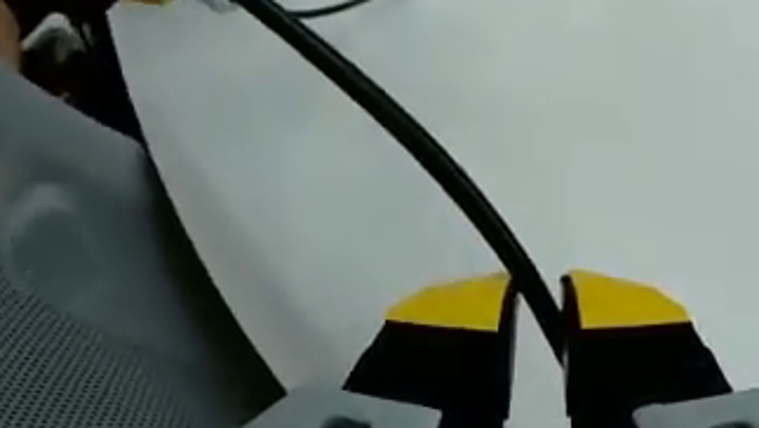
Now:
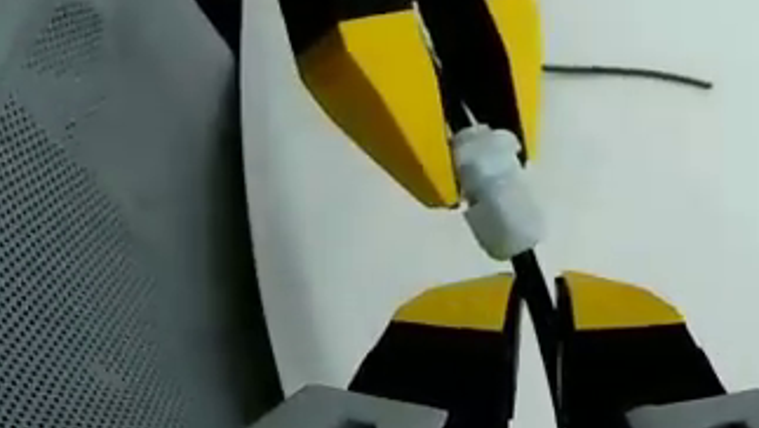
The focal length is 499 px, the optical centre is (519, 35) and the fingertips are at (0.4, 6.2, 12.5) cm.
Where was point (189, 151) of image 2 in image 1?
[134, 236]
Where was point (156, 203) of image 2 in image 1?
[126, 298]
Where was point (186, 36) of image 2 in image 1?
[91, 140]
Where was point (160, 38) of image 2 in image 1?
[69, 150]
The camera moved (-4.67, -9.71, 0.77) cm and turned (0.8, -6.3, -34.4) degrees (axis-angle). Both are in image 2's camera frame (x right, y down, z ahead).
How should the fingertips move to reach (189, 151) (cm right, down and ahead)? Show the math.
Same point in image 1: (134, 236)
Lens distortion: too large to triangulate
Estimated depth ≈ 24.3 cm
Right of the camera ≈ -19.6 cm
Down from the camera ≈ 6.9 cm
Offset = (right, down, depth) - fingertips = (-19.6, 6.9, 24.3) - (0.4, 6.2, 12.5) = (-20.0, 0.7, 11.8) cm
Would closing now pinch that exact spot? no
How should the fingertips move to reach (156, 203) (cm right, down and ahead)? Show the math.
Same point in image 1: (126, 298)
Lens distortion: too large to triangulate
Estimated depth ≈ 20.1 cm
Right of the camera ≈ -19.2 cm
Down from the camera ≈ 8.9 cm
Offset = (right, down, depth) - fingertips = (-19.2, 8.9, 20.1) - (0.4, 6.2, 12.5) = (-19.6, 2.7, 7.6) cm
Would closing now pinch that exact spot? no
